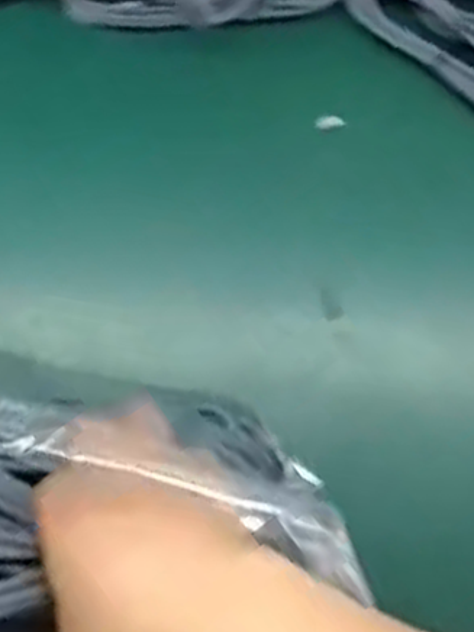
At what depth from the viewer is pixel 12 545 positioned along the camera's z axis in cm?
41.7

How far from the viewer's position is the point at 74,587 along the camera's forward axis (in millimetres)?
376

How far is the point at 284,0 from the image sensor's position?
62.9 centimetres

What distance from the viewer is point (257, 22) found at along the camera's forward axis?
2.109 ft

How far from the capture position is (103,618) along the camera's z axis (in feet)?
1.20

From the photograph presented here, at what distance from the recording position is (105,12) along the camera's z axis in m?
0.63

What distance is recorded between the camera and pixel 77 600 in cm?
37.4
